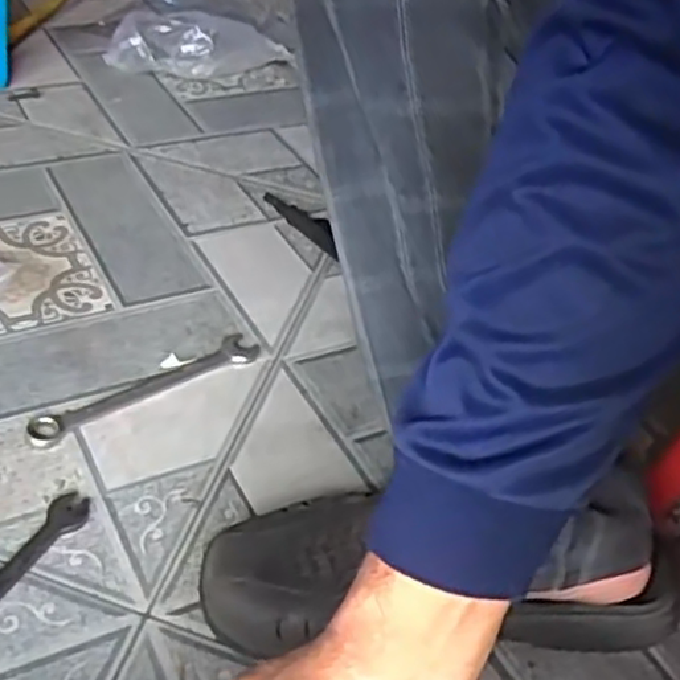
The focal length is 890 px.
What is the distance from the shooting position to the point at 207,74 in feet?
3.496

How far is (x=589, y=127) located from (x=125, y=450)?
16.69 inches

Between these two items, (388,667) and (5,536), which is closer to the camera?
(388,667)

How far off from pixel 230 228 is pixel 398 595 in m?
0.564

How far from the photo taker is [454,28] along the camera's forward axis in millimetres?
376

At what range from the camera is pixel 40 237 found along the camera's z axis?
790mm

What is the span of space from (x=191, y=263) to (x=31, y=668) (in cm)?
39.4

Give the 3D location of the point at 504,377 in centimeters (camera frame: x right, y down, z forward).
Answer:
(5.6, 1.3, 31.3)

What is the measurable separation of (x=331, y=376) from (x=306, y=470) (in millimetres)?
103

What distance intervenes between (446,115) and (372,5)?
5.8 cm

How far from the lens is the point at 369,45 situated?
0.394m

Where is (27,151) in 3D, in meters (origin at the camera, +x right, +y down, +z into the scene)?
(-0.328, -0.198, 0.899)

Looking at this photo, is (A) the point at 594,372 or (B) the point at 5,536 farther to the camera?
(B) the point at 5,536

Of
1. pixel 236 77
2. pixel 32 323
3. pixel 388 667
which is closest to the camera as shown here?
pixel 388 667

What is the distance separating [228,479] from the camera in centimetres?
60.9

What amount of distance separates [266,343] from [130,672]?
0.973 feet

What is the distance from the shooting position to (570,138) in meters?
0.293

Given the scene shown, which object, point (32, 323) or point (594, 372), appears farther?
point (32, 323)

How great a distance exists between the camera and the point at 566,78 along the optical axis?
29.3 centimetres

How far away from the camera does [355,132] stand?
17.54 inches

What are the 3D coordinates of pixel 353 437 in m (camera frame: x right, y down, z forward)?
(0.009, 0.071, 0.659)

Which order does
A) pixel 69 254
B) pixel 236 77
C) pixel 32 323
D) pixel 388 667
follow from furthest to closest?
1. pixel 236 77
2. pixel 69 254
3. pixel 32 323
4. pixel 388 667

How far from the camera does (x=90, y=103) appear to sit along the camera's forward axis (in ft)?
3.274
